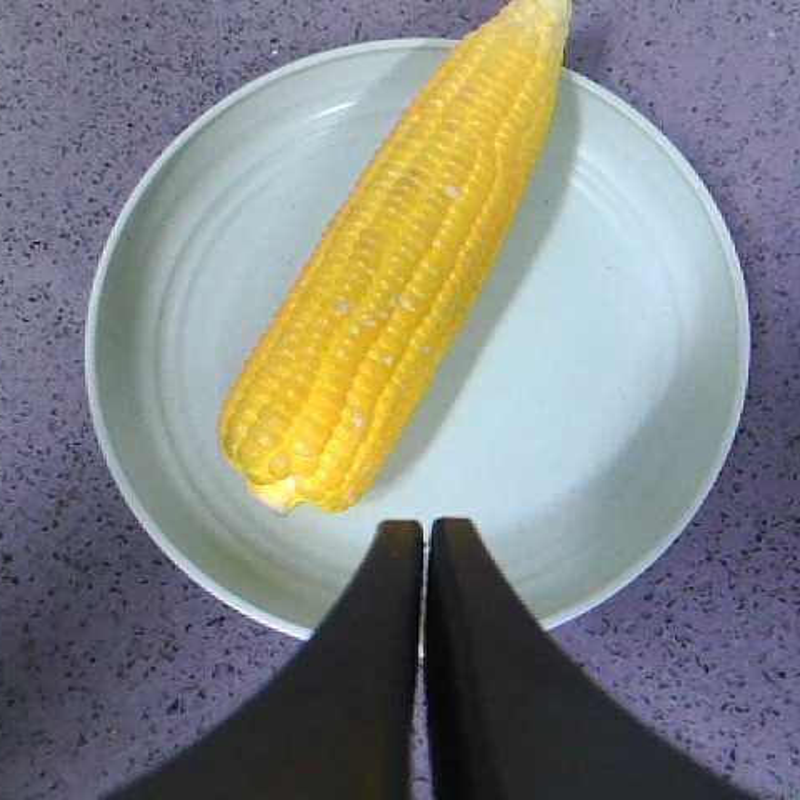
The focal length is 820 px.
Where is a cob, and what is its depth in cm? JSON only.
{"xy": [322, 399], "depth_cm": 21.2}
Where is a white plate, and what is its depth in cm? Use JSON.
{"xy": [574, 424], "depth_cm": 25.6}
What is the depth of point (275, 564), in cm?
23.6
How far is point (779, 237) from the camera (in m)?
0.280
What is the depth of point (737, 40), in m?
0.308
